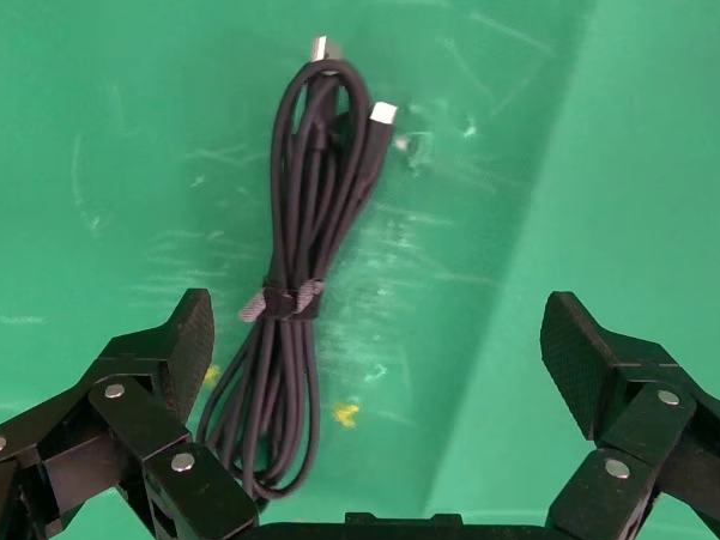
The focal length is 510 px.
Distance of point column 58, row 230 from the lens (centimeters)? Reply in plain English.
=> The z-distance from the camera to point column 58, row 230 is 19.2 centimeters.
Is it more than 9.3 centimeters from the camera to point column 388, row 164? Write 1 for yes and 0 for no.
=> 1
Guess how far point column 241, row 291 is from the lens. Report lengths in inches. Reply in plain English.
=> Point column 241, row 291 lies at roughly 7.9 inches from the camera.
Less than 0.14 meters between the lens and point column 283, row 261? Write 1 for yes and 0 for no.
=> 0
